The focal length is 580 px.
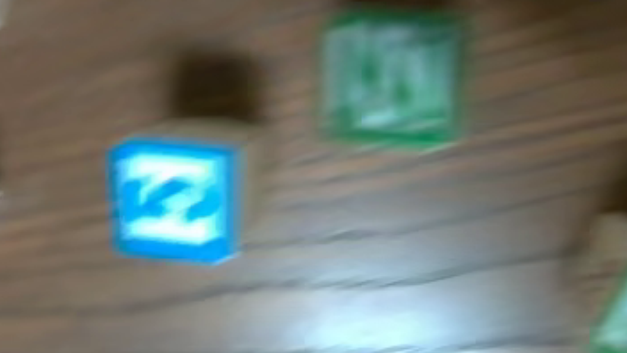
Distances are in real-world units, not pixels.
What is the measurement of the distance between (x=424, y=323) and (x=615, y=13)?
10.4 cm

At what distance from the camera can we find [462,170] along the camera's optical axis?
164mm

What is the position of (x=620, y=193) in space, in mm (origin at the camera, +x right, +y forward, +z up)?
(87, 156, -5)

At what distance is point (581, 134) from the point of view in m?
0.15

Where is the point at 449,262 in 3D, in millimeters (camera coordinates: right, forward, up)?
(41, 172, -26)

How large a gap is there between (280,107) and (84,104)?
0.199 ft

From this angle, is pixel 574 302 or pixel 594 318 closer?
pixel 594 318

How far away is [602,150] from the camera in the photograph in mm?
155

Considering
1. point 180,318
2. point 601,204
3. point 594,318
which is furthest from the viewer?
point 180,318

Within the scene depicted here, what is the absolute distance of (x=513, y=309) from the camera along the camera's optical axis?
17.1 centimetres

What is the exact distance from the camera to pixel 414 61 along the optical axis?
0.13 metres

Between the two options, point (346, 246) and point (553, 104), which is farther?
point (346, 246)

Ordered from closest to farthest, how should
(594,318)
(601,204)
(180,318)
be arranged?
(594,318) < (601,204) < (180,318)

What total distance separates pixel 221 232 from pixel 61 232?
0.07 meters

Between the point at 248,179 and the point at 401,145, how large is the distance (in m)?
0.05

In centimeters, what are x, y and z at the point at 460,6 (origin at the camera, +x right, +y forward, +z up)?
(3.9, 15.3, 4.5)

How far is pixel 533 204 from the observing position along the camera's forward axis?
16.2cm

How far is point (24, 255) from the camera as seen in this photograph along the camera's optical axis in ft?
0.66

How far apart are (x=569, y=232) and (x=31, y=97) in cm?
16.7

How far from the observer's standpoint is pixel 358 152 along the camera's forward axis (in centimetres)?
16.9

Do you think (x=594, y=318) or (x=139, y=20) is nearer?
(x=594, y=318)

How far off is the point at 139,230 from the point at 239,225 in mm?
26

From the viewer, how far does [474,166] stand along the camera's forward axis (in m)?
0.16
